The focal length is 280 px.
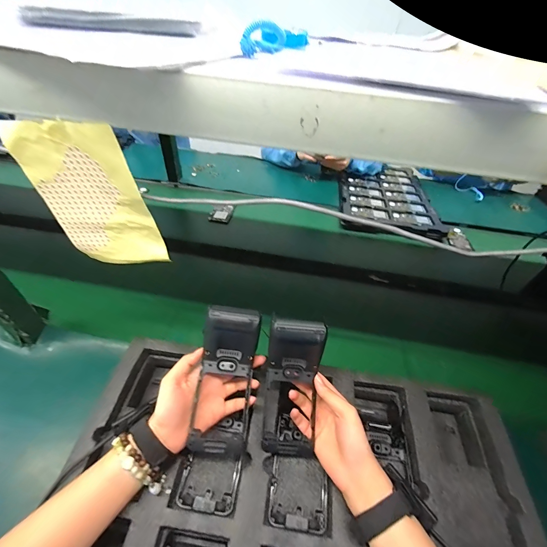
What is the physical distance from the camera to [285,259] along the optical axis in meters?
0.833

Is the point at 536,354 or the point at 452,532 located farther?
the point at 536,354

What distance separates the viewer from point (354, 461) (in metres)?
0.329

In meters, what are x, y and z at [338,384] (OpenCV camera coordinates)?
(0.102, 0.174, 0.436)

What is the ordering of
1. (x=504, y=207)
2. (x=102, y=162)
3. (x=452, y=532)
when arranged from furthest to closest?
(x=504, y=207) → (x=452, y=532) → (x=102, y=162)

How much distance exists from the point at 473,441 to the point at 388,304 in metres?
0.309

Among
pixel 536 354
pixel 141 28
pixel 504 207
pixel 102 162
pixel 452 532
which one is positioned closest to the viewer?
pixel 102 162

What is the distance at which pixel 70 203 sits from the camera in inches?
12.98

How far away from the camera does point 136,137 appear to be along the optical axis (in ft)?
4.276

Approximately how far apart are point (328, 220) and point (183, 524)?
32.28 inches

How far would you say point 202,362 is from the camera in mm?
384

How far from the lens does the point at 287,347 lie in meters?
0.373

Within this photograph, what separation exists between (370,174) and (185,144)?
92.0 cm

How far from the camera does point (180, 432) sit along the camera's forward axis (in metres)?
0.342

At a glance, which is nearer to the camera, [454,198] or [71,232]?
[71,232]

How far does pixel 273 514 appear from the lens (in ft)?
1.131

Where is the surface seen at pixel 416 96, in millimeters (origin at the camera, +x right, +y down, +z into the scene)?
(103, -127, 200)

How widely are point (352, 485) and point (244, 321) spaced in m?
0.229

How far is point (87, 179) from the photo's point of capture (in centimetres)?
30.5

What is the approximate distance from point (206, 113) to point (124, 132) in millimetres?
1254

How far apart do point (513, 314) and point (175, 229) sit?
3.474 feet

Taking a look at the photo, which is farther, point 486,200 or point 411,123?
point 486,200

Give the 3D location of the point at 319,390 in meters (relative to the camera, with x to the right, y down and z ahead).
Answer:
(0.062, 0.156, 0.372)
